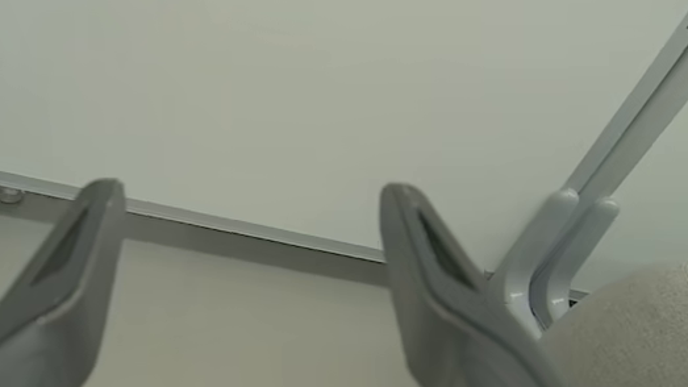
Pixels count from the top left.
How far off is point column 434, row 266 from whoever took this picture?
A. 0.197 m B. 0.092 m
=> B
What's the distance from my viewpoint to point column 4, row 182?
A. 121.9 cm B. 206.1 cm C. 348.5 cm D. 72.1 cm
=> D
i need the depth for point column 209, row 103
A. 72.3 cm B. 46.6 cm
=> A
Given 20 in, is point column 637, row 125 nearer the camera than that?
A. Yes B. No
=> B
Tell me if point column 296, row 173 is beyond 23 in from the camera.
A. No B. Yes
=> B
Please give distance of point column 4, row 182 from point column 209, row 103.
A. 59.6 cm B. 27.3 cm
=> B
